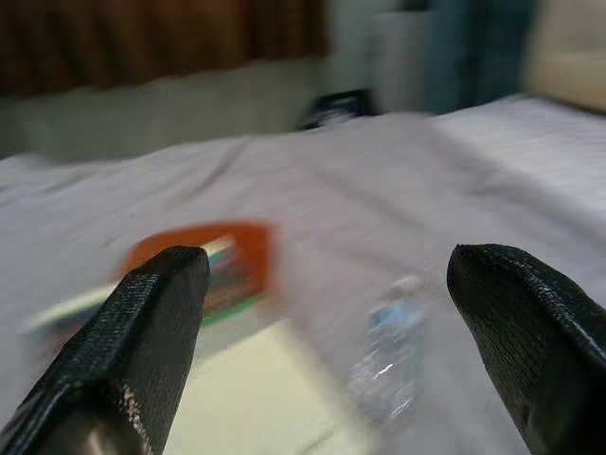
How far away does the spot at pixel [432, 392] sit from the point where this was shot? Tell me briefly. 42.0 cm, roughly.
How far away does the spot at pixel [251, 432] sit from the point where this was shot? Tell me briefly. 29.8 cm, roughly.
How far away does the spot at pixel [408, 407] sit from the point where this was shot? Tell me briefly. 41.1 cm, roughly.
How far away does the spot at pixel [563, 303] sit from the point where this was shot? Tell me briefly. 6.6 cm, roughly.
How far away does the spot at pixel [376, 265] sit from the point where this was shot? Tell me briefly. 60.8 cm, roughly.
